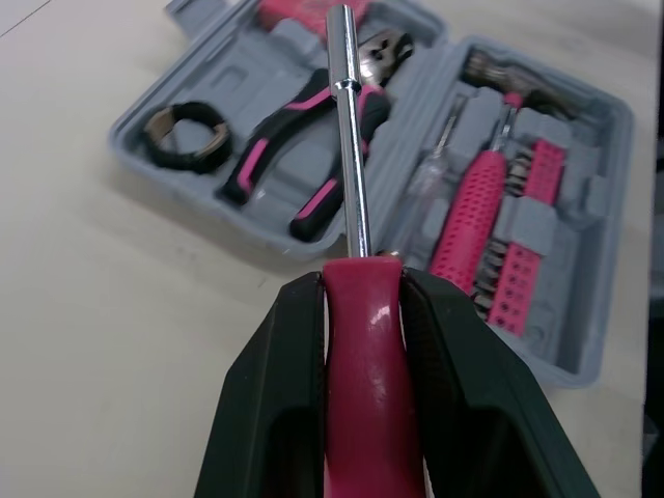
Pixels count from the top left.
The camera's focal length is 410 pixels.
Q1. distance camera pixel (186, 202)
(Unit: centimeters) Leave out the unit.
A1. 19.1

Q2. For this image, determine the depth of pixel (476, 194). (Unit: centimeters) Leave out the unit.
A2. 20.8

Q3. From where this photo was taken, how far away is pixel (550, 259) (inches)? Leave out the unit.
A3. 8.2

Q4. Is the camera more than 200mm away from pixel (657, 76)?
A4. Yes.

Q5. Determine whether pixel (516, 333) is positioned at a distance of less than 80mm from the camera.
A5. No.

